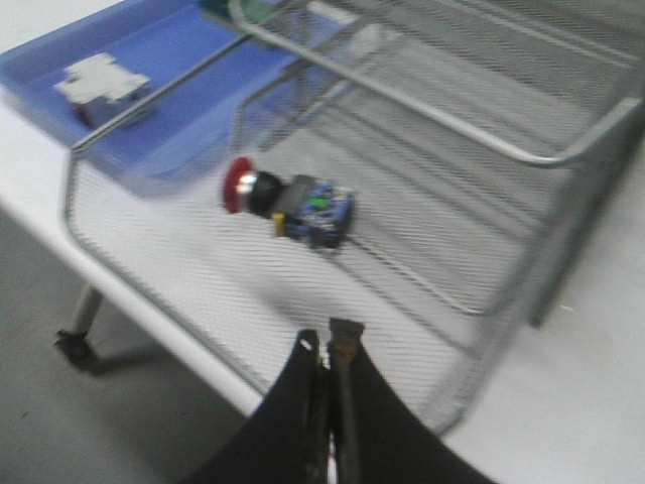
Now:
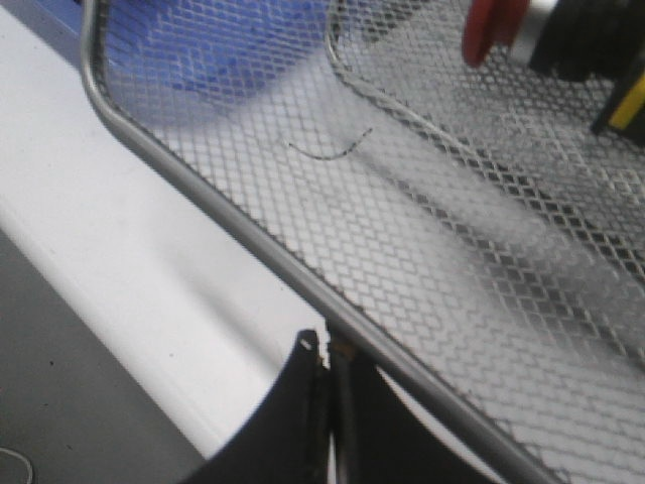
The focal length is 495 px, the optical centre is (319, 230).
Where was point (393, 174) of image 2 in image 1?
hidden
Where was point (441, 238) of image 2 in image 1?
[301, 249]
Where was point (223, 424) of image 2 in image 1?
[180, 336]
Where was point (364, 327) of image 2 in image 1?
moved
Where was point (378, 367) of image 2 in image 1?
on the gripper
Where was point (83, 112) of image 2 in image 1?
[104, 187]
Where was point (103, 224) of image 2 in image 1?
[116, 245]
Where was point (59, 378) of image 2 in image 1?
[33, 429]
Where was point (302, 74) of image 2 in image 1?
hidden
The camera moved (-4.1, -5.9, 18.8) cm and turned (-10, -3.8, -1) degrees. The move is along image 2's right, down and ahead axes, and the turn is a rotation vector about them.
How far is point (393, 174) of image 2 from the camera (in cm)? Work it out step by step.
Match in image 1: hidden, so can't triangulate
Depth ~ 23.5 cm
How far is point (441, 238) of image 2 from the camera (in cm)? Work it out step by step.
Match in image 1: (301, 249)
Lens distortion: small
With the camera's turn undone = (301, 249) rotated by (10, 3.8, 1) degrees = (334, 162)
Disparity in x = 334 - 441 = -107 px
Pixels from centre = 334 - 319 = 15 px
Depth = (focal length * move right - pixels from centre * move ahead) / disparity = (495 * (-4.1) - 15 * 18.8) / (-107) = (-2029.5 - 282) / (-107) = -2311.5 / (-107) = 21.6 cm
